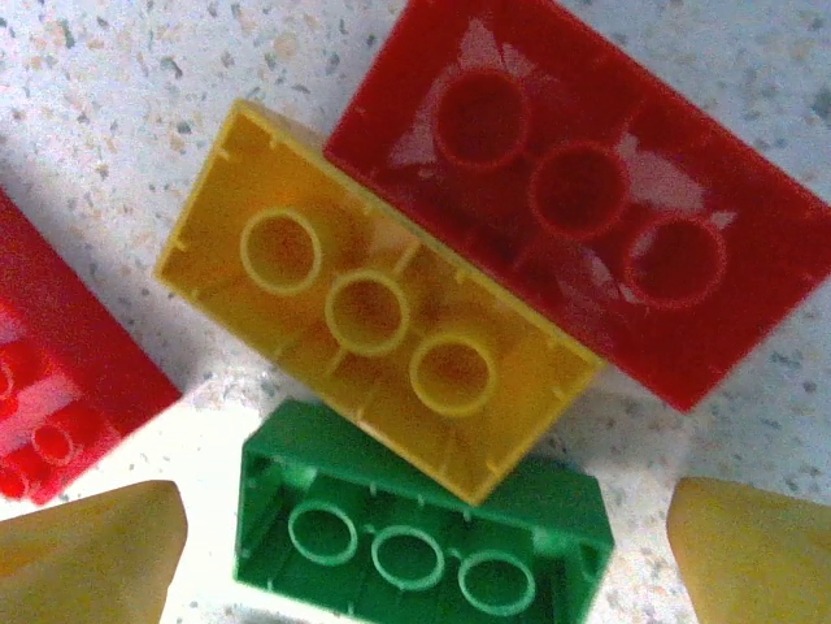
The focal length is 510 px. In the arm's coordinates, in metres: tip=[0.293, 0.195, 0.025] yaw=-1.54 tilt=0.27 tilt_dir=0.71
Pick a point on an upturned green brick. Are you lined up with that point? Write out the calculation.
Upturned green brick: at (422, 533)
Where the gripper would land: (425, 506)
Offset right in the image ≈ 0.001 m
Offset up in the image ≈ -0.001 m
Image right, in the arm's axes = (cos(yaw), sin(yaw)) = (cos(-1.54), sin(-1.54)) = (0.031, -1.000)
Image up, in the arm's axes = (-sin(yaw), cos(yaw)) = (1.000, 0.031)
Move = offset right · image right + offset up · image up = 0.001 · (0.031, -1.000) + (-0.001) · (1.000, 0.031) = (-0.001, -0.001) m
New position = tip + move = (0.293, 0.195) + (-0.001, -0.001) = (0.292, 0.194) m
Distance to move = √((-0.001)² + (-0.001)²) = 0.001 m
Lined up (within 0.02 m)? 0.001 < 0.02, so yes
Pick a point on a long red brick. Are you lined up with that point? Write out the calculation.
Long red brick: at (578, 195)
Where the gripper would land: (425, 506)
Offset right in the image ≈ 0.023 m
Offset up in the image ≈ 0.055 m
Image right, in the arm's axes = (cos(yaw), sin(yaw)) = (cos(-1.54), sin(-1.54)) = (0.031, -1.000)
Image up, in the arm's axes = (-sin(yaw), cos(yaw)) = (1.000, 0.031)
Move = offset right · image right + offset up · image up = 0.023 · (0.031, -1.000) + 0.055 · (1.000, 0.031) = (0.056, -0.021) m
New position = tip + move = (0.293, 0.195) + (0.056, -0.021) = (0.349, 0.174) m
Distance to move = √(0.056² + (-0.021)²) = 0.060 m
Lined up (within 0.02 m)? 0.060 ≥ 0.02, so no
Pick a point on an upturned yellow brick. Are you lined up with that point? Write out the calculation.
Upturned yellow brick: at (377, 319)
Where the gripper would land: (425, 506)
Offset right in the image ≈ -0.007 m
Offset up in the image ≈ 0.036 m
Image right, in the arm's axes = (cos(yaw), sin(yaw)) = (cos(-1.54), sin(-1.54)) = (0.031, -1.000)
Image up, in the arm's axes = (-sin(yaw), cos(yaw)) = (1.000, 0.031)
Move = offset right · image right + offset up · image up = -0.007 · (0.031, -1.000) + 0.036 · (1.000, 0.031) = (0.036, 0.008) m
New position = tip + move = (0.293, 0.195) + (0.036, 0.008) = (0.329, 0.203) m
Distance to move = √(0.036² + 0.008²) = 0.037 m
Lined up (within 0.02 m)? 0.037 ≥ 0.02, so no
